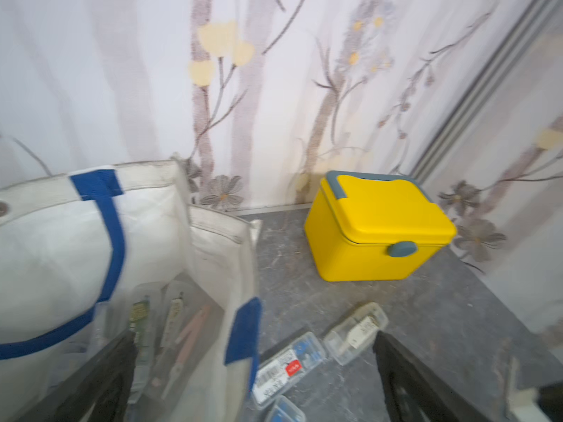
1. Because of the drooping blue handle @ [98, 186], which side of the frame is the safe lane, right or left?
right
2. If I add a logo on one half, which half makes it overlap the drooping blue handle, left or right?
left
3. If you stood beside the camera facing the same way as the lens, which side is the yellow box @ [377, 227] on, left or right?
right
